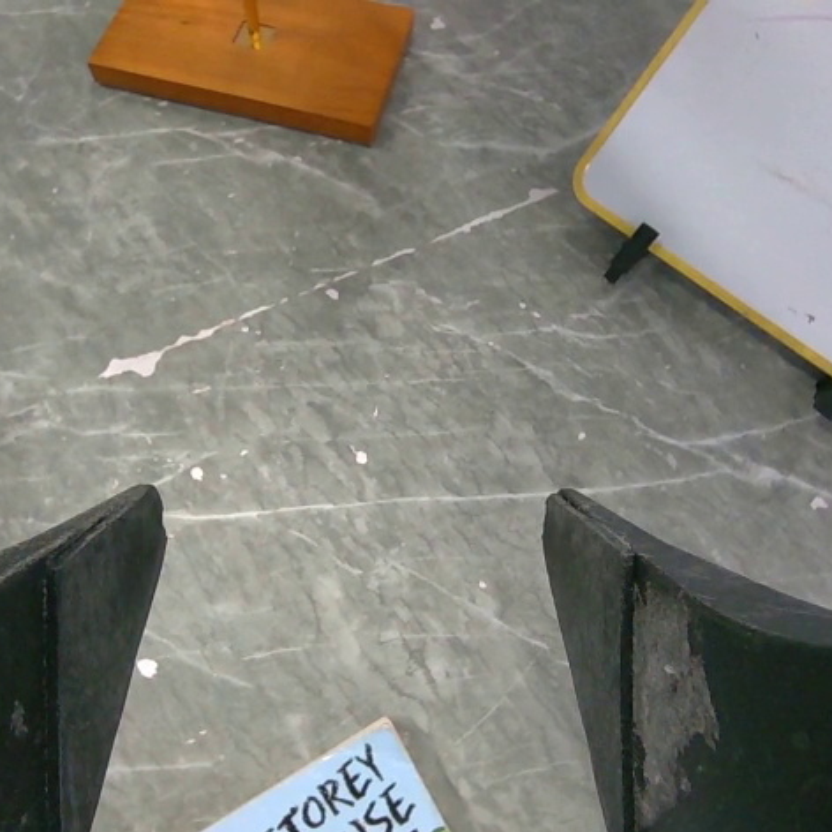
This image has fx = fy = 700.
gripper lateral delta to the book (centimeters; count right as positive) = -0.6
